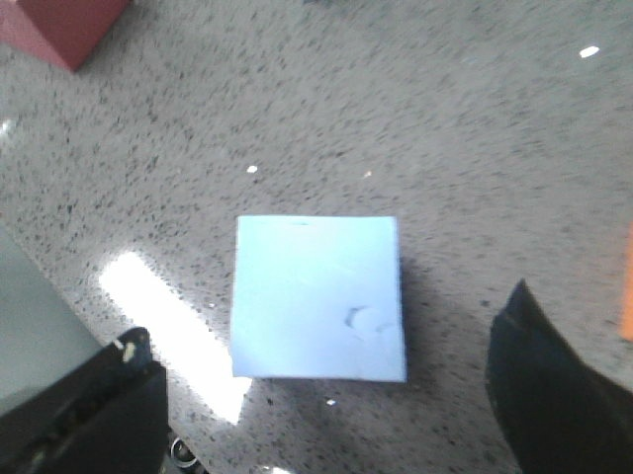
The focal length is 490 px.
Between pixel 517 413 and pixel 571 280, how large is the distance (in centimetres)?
15.9

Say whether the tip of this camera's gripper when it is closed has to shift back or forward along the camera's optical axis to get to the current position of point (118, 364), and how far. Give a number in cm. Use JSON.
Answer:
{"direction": "back", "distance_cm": 2.2}

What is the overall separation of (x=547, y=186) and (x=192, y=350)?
194mm

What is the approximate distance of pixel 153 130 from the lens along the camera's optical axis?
26.3 cm

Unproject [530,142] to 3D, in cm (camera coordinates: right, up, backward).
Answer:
(11.5, 4.4, -25.9)

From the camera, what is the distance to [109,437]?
0.091 m

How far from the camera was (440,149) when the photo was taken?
0.258 meters

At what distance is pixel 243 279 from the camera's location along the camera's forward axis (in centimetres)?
17.7

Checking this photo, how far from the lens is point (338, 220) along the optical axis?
185 mm

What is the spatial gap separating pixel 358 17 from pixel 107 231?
7.25 inches

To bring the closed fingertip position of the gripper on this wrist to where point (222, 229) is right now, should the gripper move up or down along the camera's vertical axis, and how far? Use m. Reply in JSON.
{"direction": "up", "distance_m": 0.030}

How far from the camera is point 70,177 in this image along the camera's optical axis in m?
0.255

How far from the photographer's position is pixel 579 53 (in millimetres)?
276

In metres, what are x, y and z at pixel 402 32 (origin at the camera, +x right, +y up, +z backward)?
(0.051, 0.111, -0.282)

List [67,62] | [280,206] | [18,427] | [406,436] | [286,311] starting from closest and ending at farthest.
[18,427]
[286,311]
[406,436]
[280,206]
[67,62]

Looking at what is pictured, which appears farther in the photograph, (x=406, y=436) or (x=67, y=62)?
(x=67, y=62)

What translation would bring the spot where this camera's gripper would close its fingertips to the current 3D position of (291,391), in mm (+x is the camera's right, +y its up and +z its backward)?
(-13, -44, -106)

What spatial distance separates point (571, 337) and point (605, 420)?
175mm

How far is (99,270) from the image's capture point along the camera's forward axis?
239mm

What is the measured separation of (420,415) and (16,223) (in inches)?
8.56

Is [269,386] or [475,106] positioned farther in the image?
[475,106]

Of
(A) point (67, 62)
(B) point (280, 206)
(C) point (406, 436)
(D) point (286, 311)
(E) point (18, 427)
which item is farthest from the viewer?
(A) point (67, 62)

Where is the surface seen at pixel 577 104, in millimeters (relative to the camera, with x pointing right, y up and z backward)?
(143, 66, -266)

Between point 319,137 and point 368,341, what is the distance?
0.126 meters

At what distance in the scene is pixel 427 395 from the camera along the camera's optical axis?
22.1 cm

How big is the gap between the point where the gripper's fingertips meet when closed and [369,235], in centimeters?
7.5
